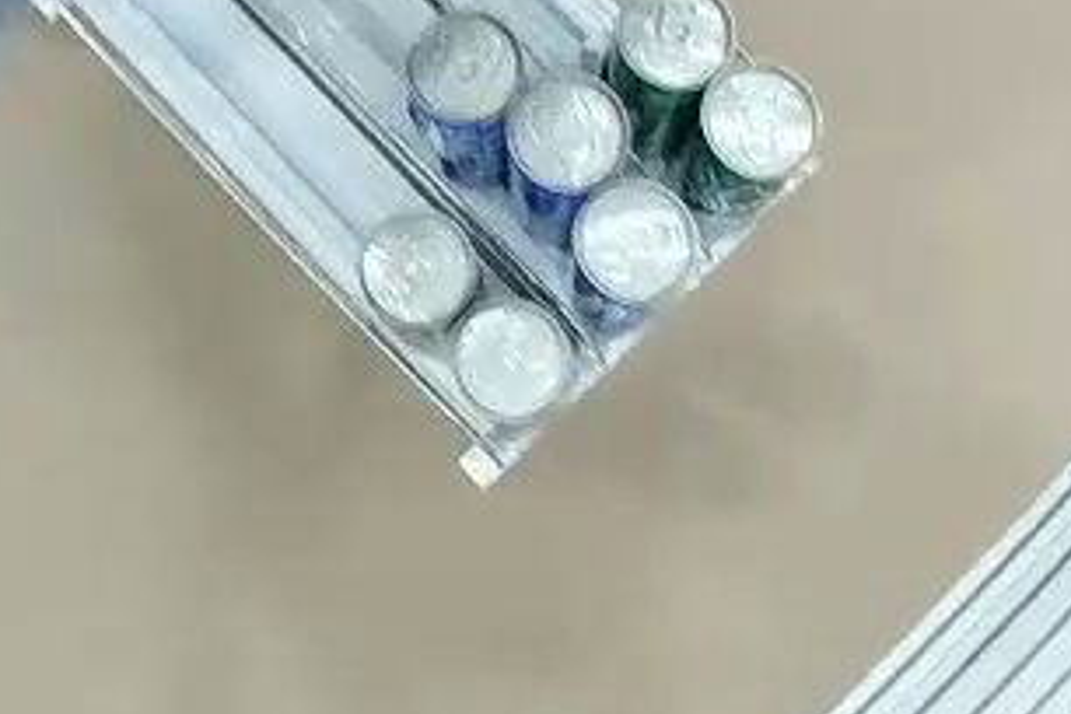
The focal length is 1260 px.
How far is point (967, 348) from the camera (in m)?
0.656
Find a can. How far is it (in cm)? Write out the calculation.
Position in the image: (463, 68)
Opposite edges: (407, 99), (512, 99)
Apparent size = 512 - 407 = 105 px
Real size ≈ 4.5 cm
Distance from the camera = focal length * real size / apparent size = 1260 * 4.5 / 105 = 54.0 cm
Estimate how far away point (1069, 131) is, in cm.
65.8
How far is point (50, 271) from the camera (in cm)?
66.9
